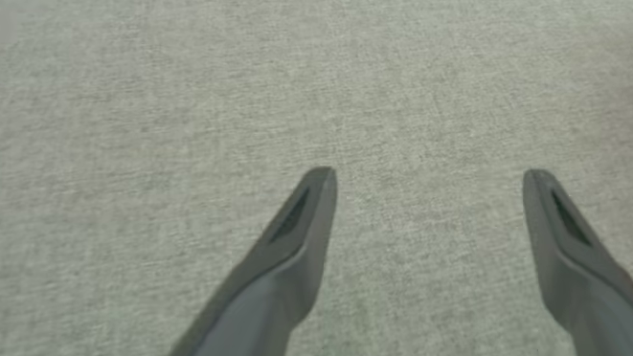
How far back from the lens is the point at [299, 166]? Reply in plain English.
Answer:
Somewhere near 0.153 m.
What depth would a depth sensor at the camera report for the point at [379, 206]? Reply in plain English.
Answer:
It's 0.141 m away.
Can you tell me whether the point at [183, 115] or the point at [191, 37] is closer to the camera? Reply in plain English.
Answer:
The point at [183, 115] is closest.
